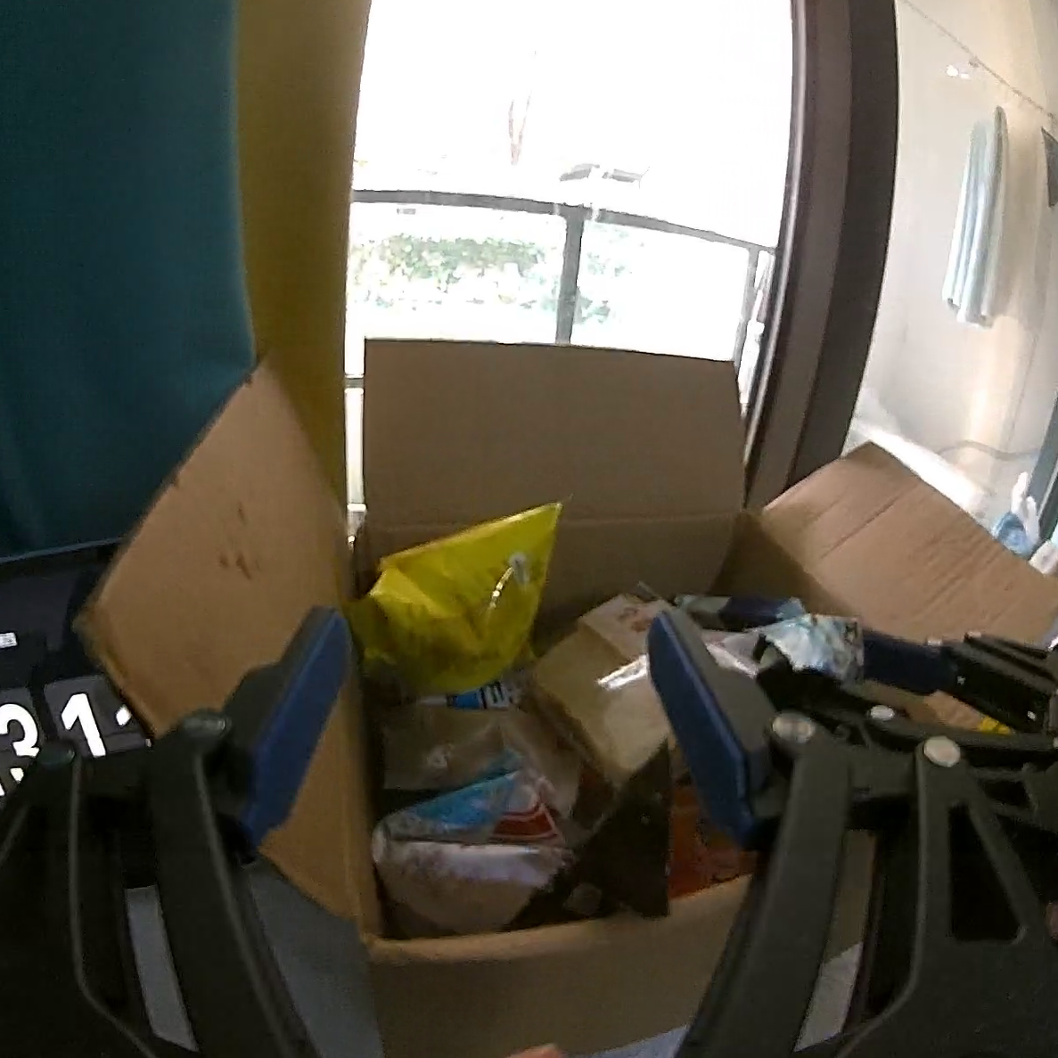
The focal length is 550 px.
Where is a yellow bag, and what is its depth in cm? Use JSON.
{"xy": [461, 600], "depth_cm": 24.0}
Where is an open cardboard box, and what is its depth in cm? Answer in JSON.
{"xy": [550, 457], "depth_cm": 34.1}
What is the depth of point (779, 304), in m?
0.375
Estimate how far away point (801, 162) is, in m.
0.317
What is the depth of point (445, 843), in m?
0.182
